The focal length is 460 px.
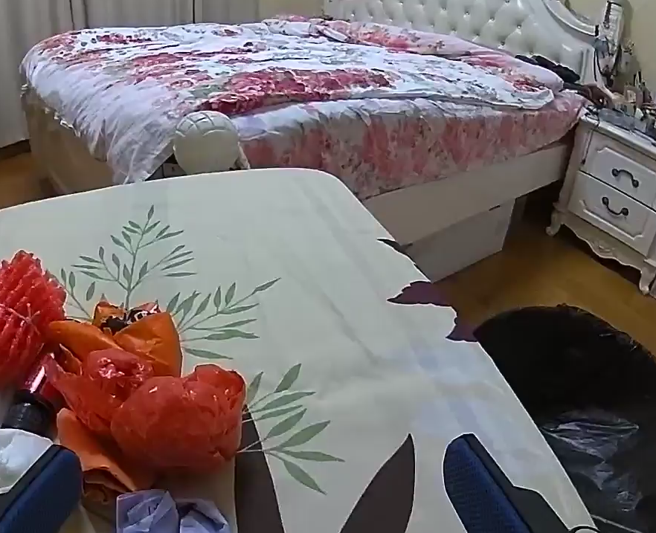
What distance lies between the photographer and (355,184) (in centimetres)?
89.2

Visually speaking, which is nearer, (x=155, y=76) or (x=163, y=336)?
(x=163, y=336)

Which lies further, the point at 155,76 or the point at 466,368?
the point at 155,76

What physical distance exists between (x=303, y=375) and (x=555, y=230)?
189.6 cm

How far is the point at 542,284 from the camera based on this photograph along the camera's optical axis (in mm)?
1511

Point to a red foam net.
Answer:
(4, 316)

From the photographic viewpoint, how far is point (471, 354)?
26.0cm

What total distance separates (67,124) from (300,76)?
0.563 meters

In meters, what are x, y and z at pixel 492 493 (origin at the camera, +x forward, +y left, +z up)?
(0.086, -0.038, -0.048)

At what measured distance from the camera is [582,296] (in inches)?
58.18

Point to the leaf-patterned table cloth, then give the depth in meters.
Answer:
(330,296), 0.285 meters

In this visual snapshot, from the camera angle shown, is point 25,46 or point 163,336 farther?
point 25,46

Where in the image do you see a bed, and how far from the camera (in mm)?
(297, 102), 765 mm

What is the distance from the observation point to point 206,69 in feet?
2.829

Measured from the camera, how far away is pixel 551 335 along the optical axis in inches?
16.59

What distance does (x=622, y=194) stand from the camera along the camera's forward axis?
1.522m

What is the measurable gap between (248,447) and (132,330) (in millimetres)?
73

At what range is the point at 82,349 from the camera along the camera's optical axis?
18.0 centimetres

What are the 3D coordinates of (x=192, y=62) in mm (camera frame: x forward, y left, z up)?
(1031, 319, 522)

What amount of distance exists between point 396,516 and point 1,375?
0.185 m
